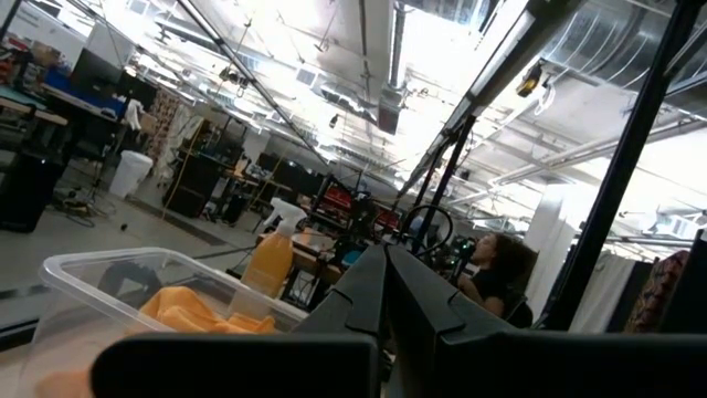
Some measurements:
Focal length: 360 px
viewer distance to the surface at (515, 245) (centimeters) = 225.0
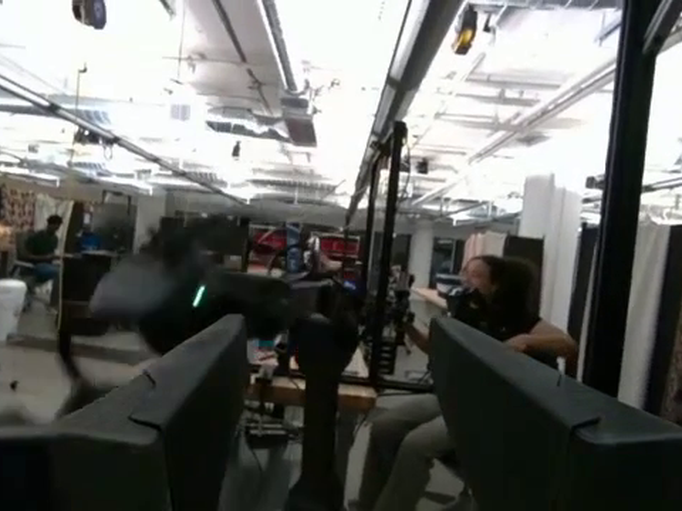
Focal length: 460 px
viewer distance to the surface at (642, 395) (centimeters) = 293.5
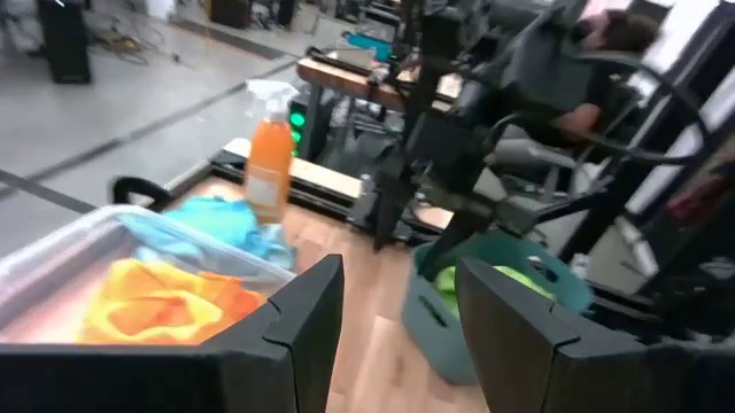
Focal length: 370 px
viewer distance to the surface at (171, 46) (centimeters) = 396.7
